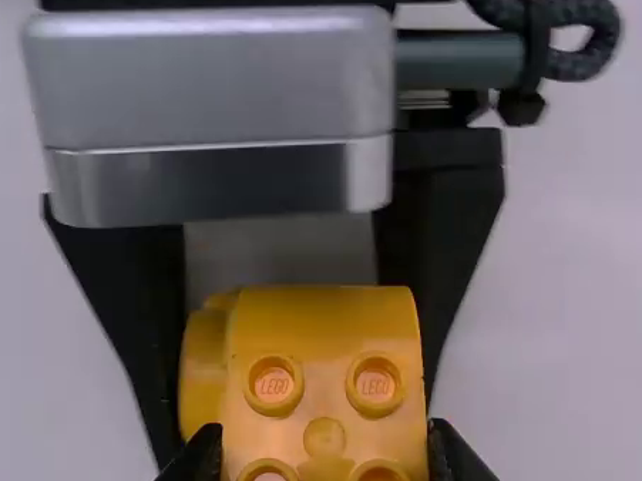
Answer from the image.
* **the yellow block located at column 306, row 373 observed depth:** 9 cm
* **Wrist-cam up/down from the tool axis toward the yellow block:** up
